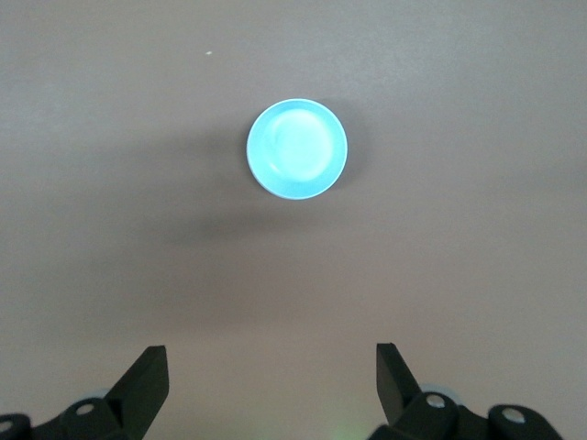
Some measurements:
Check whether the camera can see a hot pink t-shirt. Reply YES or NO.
NO

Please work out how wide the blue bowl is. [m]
about 0.125 metres

